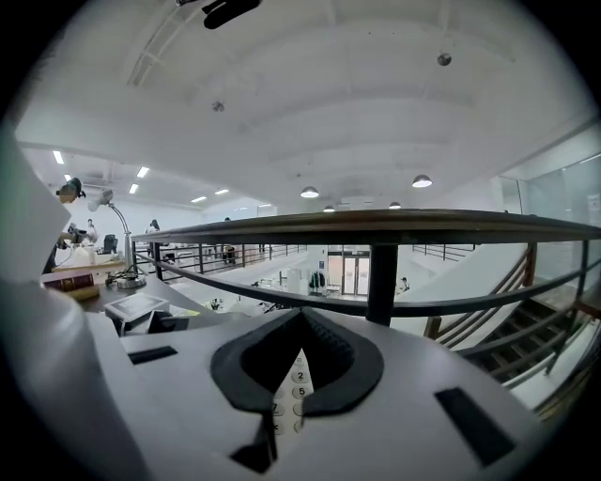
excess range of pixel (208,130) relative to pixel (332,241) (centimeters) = 204
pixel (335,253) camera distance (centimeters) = 833
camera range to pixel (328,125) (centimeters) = 289
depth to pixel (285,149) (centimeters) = 381
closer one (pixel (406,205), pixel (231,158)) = pixel (231,158)
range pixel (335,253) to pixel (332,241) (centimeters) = 826
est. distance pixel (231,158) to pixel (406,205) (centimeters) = 745
